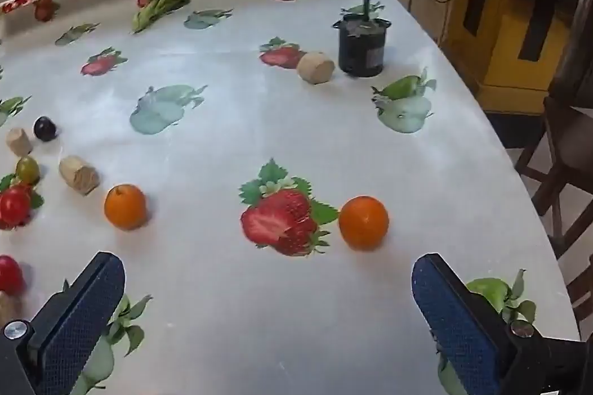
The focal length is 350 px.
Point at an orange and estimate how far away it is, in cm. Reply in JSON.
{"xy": [362, 216], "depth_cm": 22.4}
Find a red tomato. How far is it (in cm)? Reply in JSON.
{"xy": [5, 274], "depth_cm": 19.5}
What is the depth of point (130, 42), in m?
0.51
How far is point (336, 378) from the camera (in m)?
0.17
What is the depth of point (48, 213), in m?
0.27
